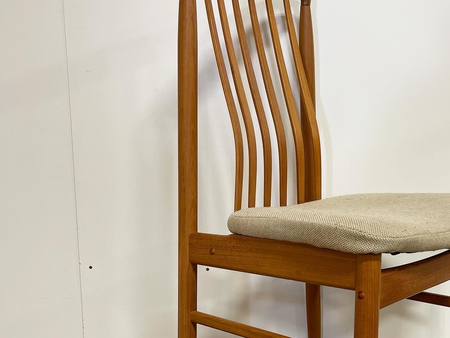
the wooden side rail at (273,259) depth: 1.32 meters.
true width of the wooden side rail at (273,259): 0.06 meters.
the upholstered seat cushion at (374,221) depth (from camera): 1.18 meters.
